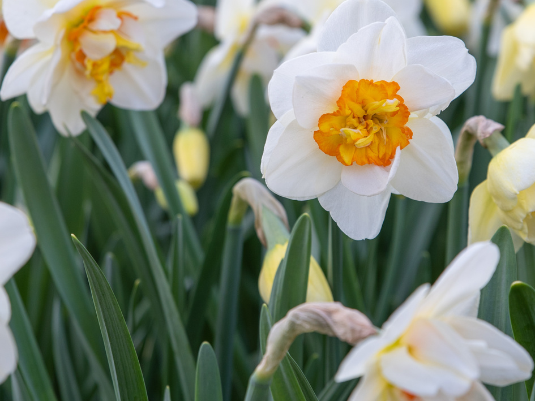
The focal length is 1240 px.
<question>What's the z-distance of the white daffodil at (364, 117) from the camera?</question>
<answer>The distance from the camera to the white daffodil at (364, 117) is 462 millimeters.</answer>
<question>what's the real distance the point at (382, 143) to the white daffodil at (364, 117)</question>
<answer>Taking depth into account, the point at (382, 143) and the white daffodil at (364, 117) are 12 millimeters apart.</answer>
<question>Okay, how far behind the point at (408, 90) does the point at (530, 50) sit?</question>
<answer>Behind the point at (408, 90), at a greater camera distance, sits the point at (530, 50), by 194 millimeters.</answer>
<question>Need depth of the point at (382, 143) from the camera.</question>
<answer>The picture puts the point at (382, 143) at a depth of 464 millimeters.</answer>
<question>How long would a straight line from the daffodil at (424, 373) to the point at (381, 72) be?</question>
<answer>In the real scene, the daffodil at (424, 373) and the point at (381, 72) are separated by 130 millimeters, point to point.</answer>
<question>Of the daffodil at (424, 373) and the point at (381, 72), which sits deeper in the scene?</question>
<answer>Of the pair the daffodil at (424, 373) and the point at (381, 72), the one farther out is the point at (381, 72).</answer>
